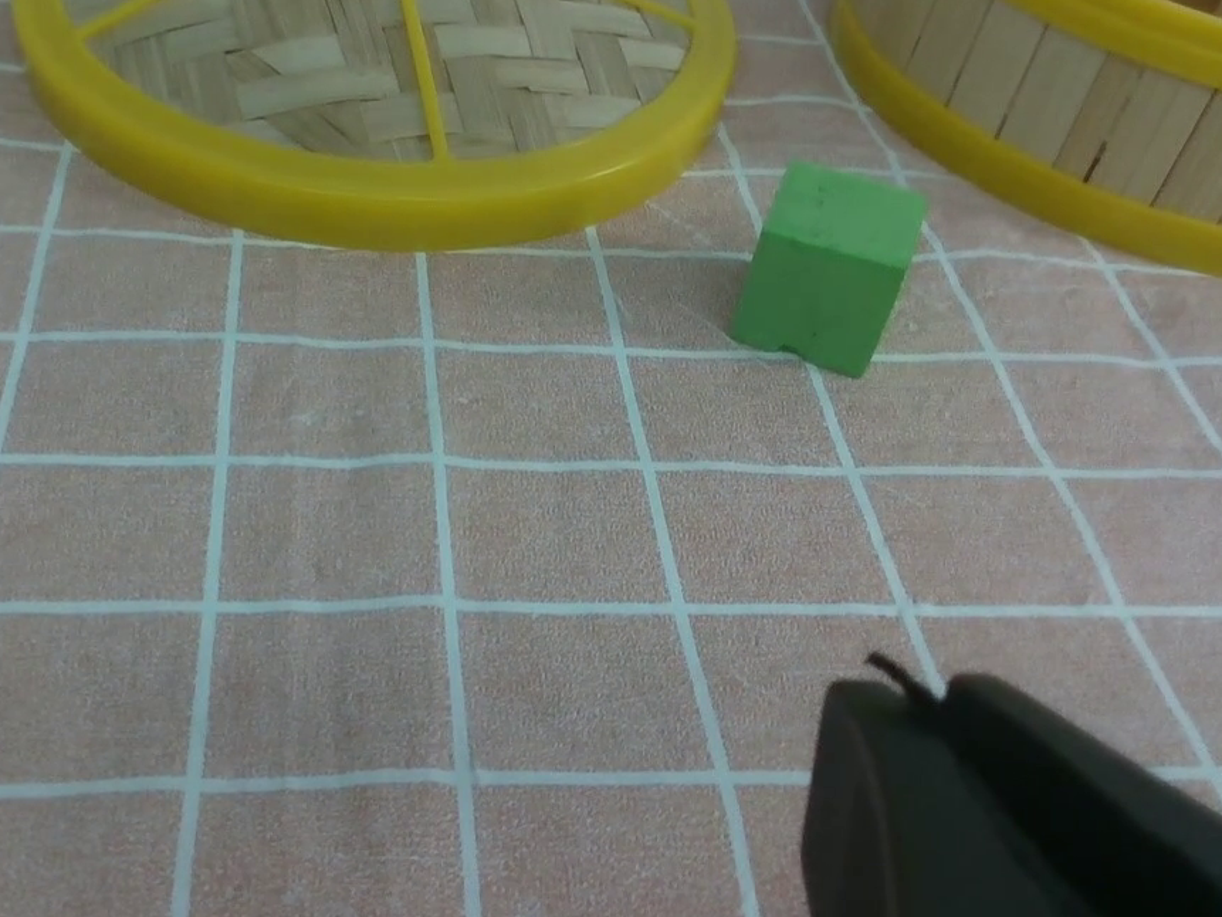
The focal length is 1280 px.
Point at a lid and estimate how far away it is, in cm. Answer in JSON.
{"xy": [373, 50], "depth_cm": 35.3}
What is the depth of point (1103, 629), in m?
0.273
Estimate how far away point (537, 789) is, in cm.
23.4
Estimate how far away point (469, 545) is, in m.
0.271
